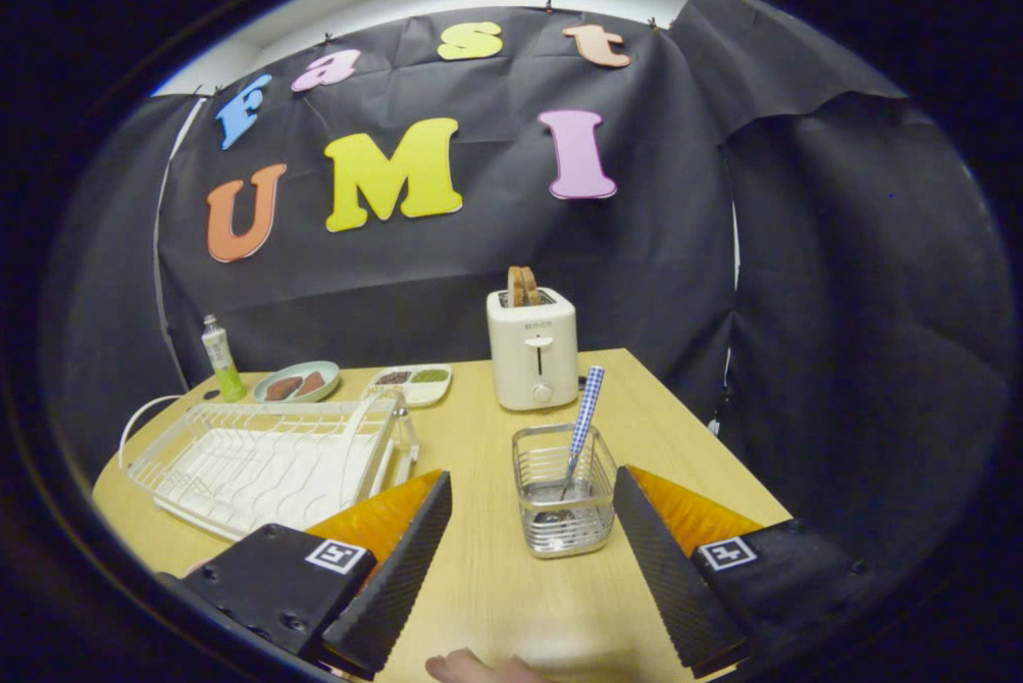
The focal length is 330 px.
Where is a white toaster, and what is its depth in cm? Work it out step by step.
Location: (531, 331)
Opposite edges: (492, 352), (576, 344)
Apparent size = sqrt((576 - 492)^2 + (352 - 344)^2) = 84 px
Actual size: about 11.5 cm
Distance = focal length * actual size / apparent size = 330 * 11.5 / 84 = 45.2 cm
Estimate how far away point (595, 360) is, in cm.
67.3
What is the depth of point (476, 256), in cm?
69.1
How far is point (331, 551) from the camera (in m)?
0.06
